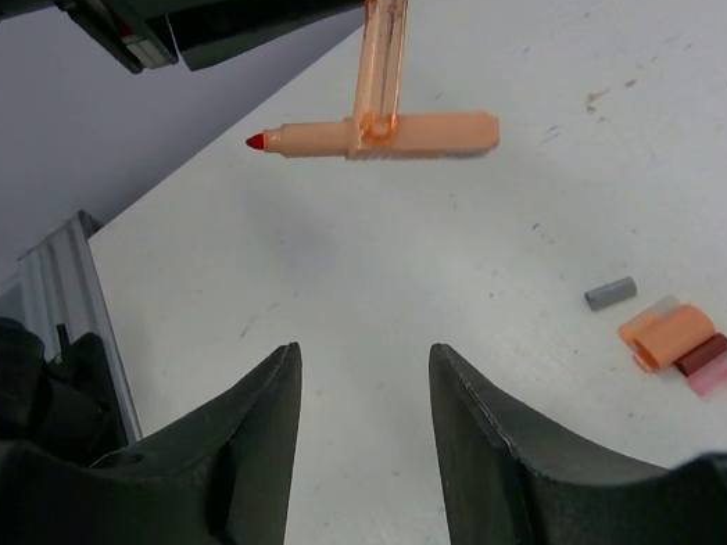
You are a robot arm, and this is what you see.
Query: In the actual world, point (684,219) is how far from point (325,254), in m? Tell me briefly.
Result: Straight-line distance, point (684,219) to point (325,254): 0.273 m.
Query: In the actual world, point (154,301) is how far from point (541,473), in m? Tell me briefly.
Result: Straight-line distance, point (154,301) to point (541,473): 0.515 m.
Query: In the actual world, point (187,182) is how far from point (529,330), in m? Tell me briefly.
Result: Straight-line distance, point (187,182) to point (529,330): 0.413 m.
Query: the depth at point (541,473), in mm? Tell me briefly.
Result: Seen from the camera, point (541,473) lies at a depth of 64 mm.
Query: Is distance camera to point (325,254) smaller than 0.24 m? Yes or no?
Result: no
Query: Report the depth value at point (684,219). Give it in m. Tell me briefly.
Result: The camera is separated from point (684,219) by 0.360 m.
